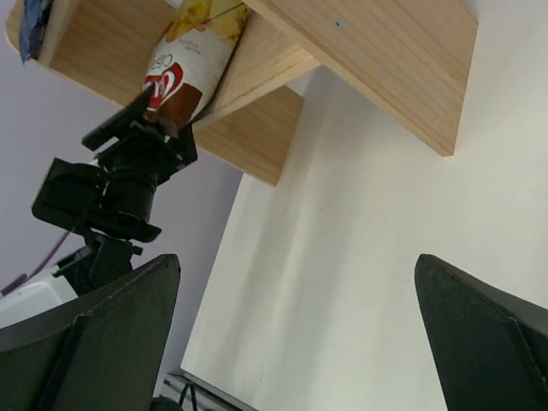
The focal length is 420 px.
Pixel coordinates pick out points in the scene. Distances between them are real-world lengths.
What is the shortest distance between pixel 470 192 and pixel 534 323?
15.81 inches

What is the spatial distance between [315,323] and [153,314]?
1.530 ft

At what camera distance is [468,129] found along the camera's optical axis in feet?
1.582

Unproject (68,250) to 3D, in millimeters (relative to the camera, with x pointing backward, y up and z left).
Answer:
(-782, -82, 373)

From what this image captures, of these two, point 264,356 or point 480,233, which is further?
point 264,356

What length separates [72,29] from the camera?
2.051 ft

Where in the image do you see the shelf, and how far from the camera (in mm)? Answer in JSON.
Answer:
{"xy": [360, 26], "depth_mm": 413}

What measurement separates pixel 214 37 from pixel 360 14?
0.772 ft

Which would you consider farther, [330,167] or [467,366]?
[330,167]

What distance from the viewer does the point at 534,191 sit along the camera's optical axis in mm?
386

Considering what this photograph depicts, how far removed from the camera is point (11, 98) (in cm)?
75.8

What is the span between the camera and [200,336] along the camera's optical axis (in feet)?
2.688

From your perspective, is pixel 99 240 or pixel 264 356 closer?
pixel 99 240

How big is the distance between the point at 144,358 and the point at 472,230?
1.288 ft

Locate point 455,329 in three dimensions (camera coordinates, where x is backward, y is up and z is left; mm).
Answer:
(-110, -34, -49)

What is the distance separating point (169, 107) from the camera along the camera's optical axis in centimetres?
55.1

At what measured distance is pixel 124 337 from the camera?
0.107 metres

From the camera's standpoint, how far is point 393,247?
50.6 centimetres
